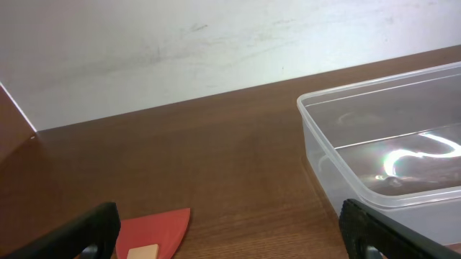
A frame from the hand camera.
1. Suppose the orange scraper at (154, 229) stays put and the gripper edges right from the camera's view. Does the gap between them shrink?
no
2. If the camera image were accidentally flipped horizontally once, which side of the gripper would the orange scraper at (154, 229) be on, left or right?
right
